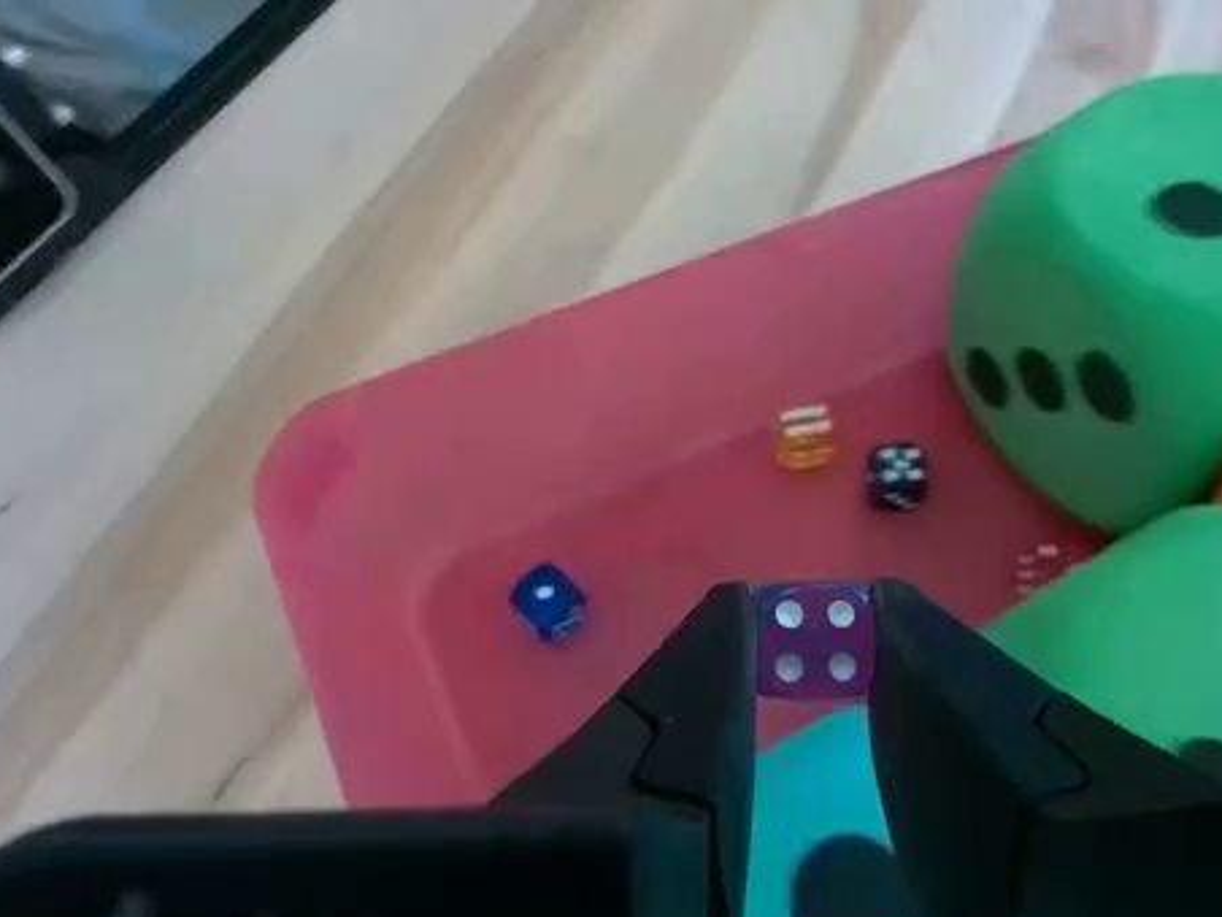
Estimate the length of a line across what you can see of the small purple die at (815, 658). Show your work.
Actual span: about 1.3 cm
Opposite edges: (815, 582), (815, 701)
Apparent span = 701 - 582 = 119 px
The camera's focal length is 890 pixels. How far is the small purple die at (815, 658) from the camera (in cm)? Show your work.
Depth = focal length * actual span / apparent span = 890 * 1.3 / 119 = 9.7 cm
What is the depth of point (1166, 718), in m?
0.132
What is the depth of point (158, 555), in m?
0.215
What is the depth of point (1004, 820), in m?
0.063
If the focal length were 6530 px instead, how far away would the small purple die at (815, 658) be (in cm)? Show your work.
Depth = focal length * actual span / apparent span = 6530 * 1.3 / 119 = 71.3 cm
